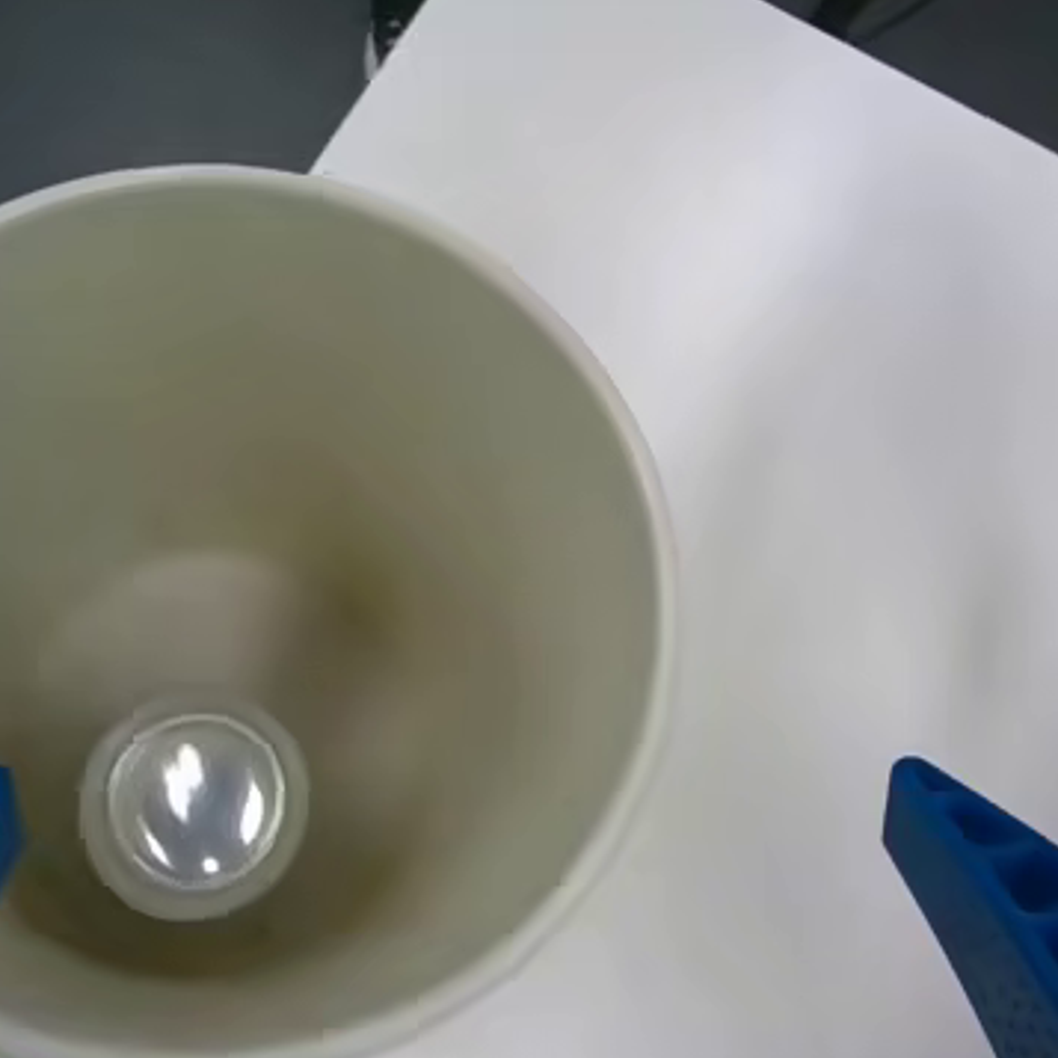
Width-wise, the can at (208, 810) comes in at 7.7 centimetres.
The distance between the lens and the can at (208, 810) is 40.0 centimetres.
